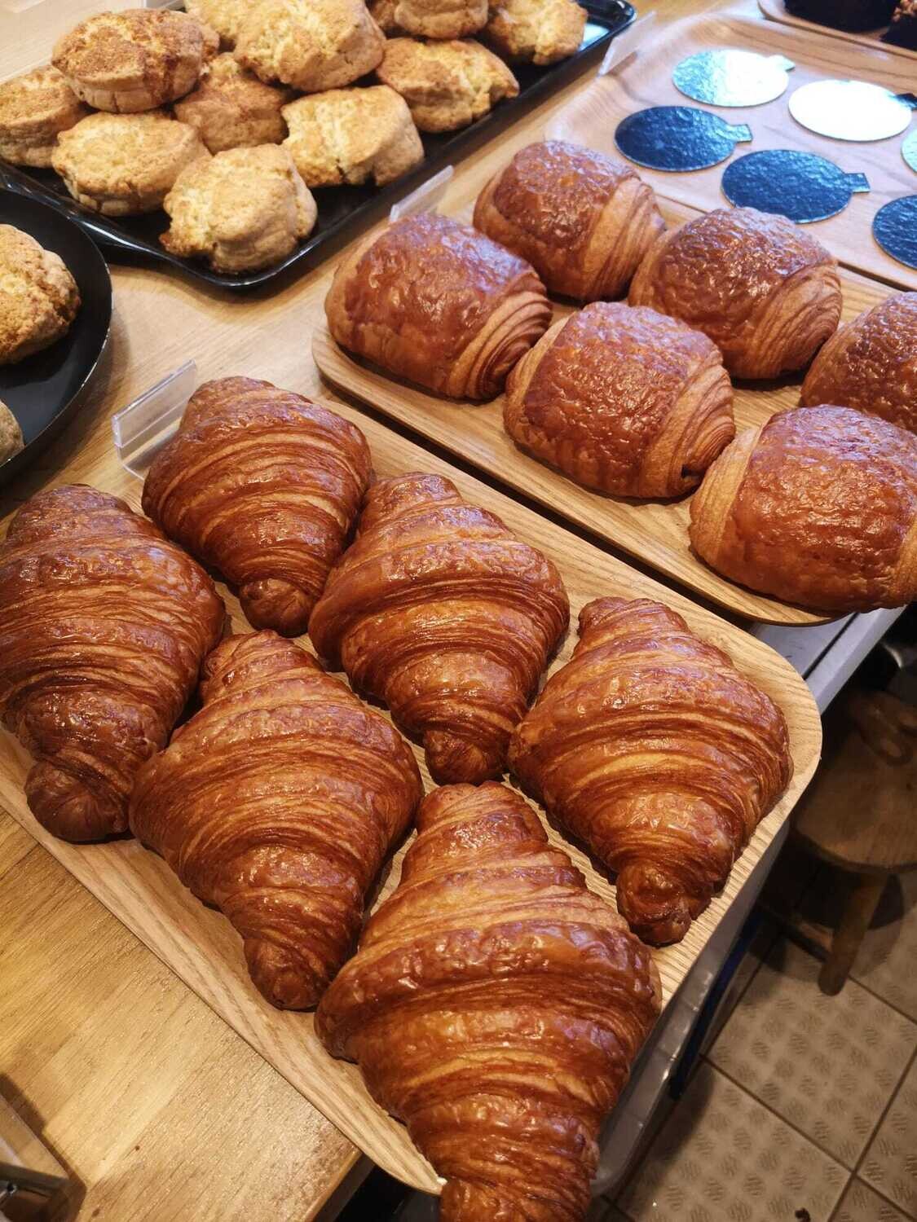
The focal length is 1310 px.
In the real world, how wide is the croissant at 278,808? Just about 10 cm.
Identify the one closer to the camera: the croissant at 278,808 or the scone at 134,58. I'd say the croissant.
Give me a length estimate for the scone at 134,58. About 8 cm.
